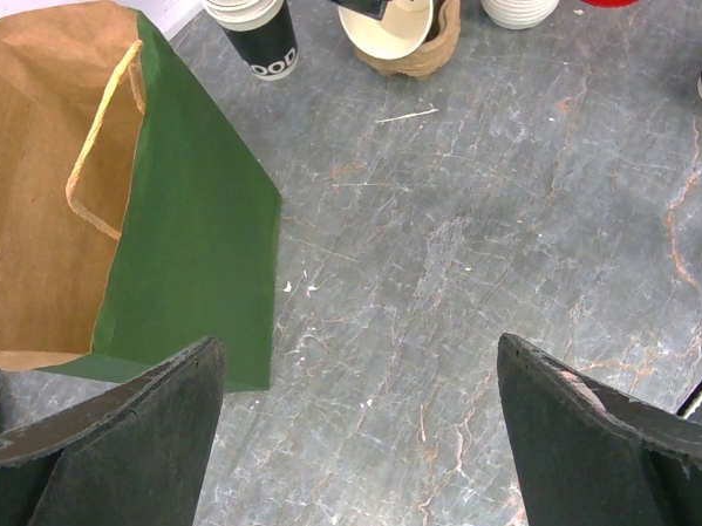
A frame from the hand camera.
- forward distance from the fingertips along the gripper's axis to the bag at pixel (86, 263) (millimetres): 188
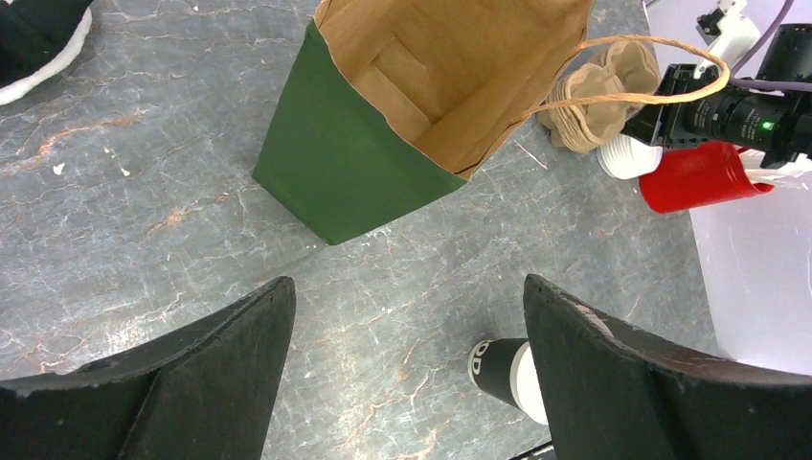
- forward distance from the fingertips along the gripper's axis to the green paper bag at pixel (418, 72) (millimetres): 364
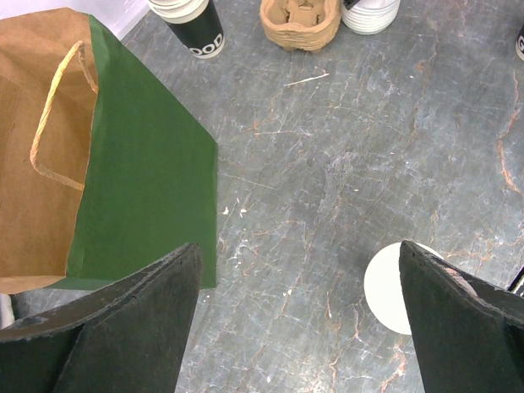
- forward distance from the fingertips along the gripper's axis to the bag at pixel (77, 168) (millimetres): 209
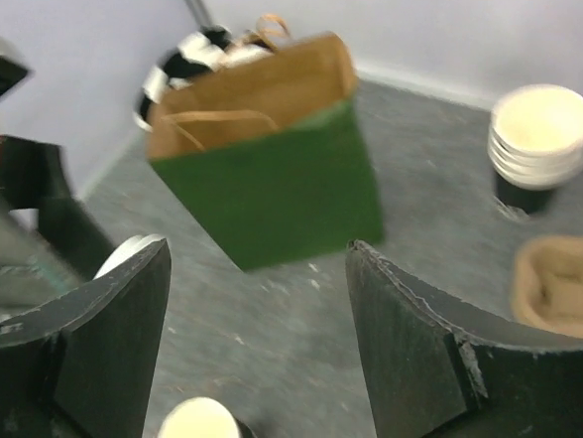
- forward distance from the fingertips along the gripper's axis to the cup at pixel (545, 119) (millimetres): 265
